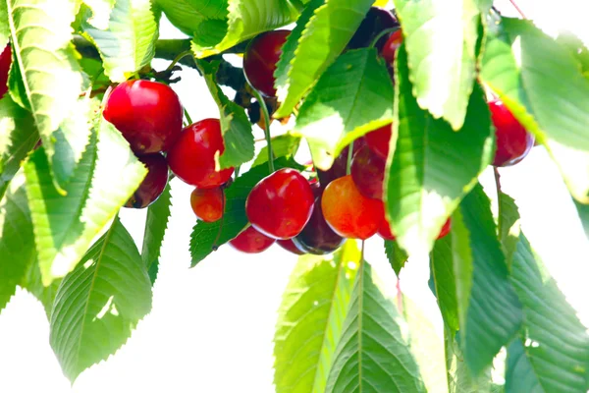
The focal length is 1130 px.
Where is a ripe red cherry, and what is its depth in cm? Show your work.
Position in the image: (145, 115)
Opposite edges: (113, 89), (176, 138)
Apparent span = sqrt((176 - 113)^2 + (138 - 89)^2) = 80 px
Real span ≈ 2.6 cm
Depth = focal length * real span / apparent span = 1130 * 2.6 / 80 = 36.7 cm
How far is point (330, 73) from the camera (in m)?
0.32
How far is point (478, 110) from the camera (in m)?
0.30
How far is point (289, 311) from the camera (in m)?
0.50
